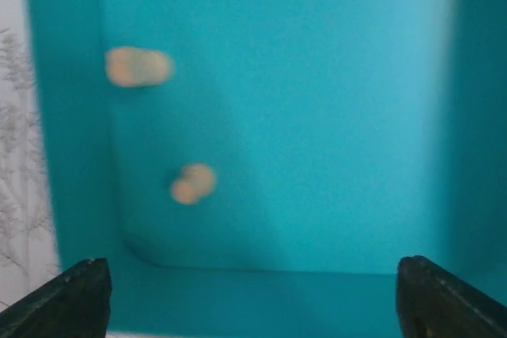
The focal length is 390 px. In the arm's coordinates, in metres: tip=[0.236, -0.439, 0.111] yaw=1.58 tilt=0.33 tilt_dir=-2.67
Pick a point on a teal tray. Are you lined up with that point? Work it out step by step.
Teal tray: pixel (376, 95)
Where the gripper would land: (281, 181)
Gap right in the image ≈ 0.043 m
Gap up in the image ≈ 0.041 m
Image right, in the arm's axes = (cos(yaw), sin(yaw)) = (cos(1.58), sin(1.58)) = (-0.009, 1.000)
Image up, in the arm's axes = (-sin(yaw), cos(yaw)) = (-1.000, -0.009)
Move = gap right × image right + gap up × image up = 0.043 × (-0.009, 1.000) + 0.041 × (-1.000, -0.009) = (-0.041, 0.043) m
Target = tip + move = (0.236, -0.439) + (-0.041, 0.043) = (0.195, -0.396) m
Length of the move = √((-0.041)² + 0.043²) = 0.059 m
Lined up (within 0.02 m)? 0.059 ≥ 0.02, so no
